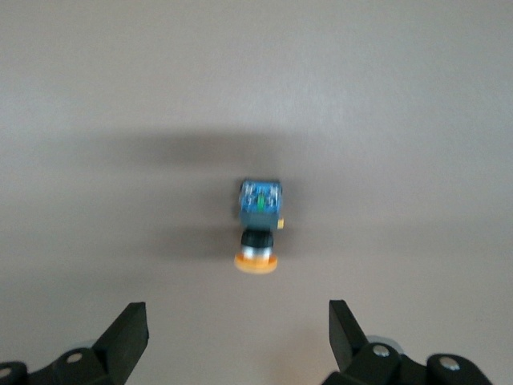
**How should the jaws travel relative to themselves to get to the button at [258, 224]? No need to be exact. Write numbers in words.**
twelve millimetres to the right, then twenty millimetres up, then one hundred eight millimetres forward

